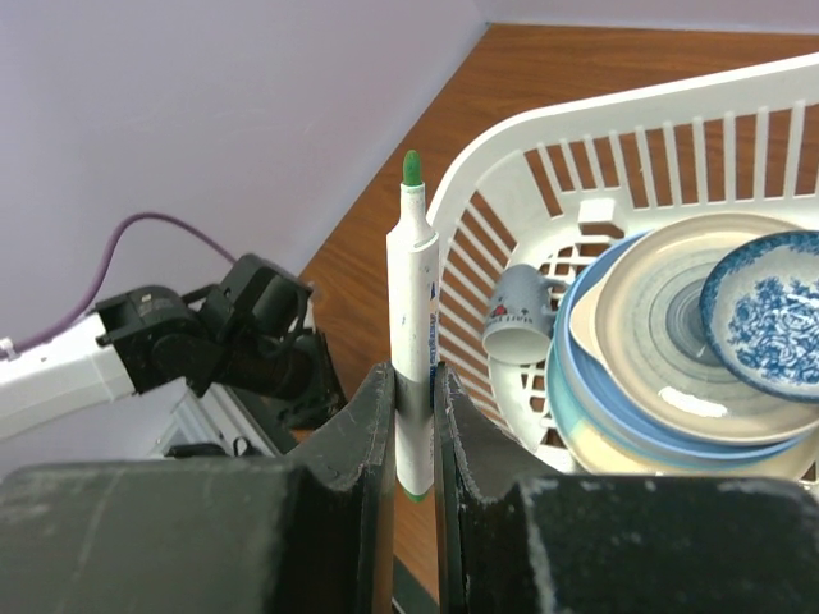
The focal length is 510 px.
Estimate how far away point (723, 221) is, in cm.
40.7
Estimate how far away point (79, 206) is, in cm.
59.5
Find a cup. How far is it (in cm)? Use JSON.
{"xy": [518, 325], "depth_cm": 46.5}
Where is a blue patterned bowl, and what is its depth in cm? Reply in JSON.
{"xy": [760, 293], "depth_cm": 36.4}
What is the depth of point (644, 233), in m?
0.435
